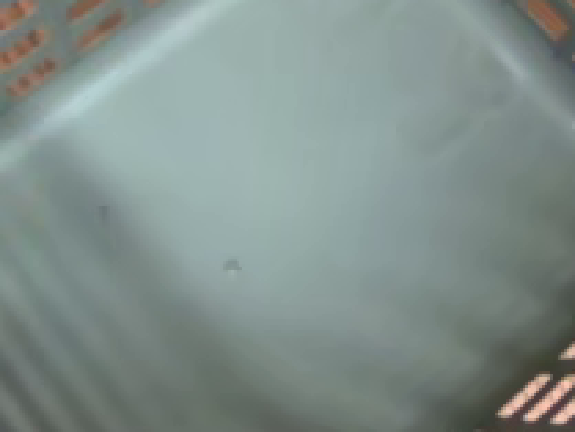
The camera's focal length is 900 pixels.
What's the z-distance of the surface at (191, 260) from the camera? About 39.8 cm.
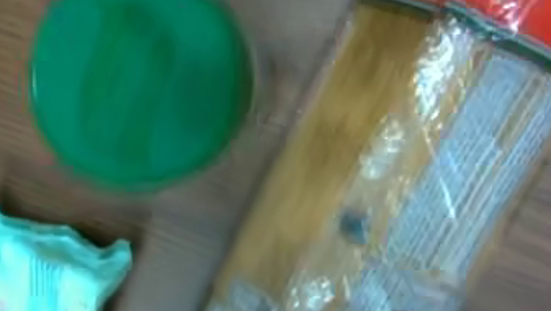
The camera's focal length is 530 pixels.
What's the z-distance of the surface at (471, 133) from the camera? About 18.7 cm.
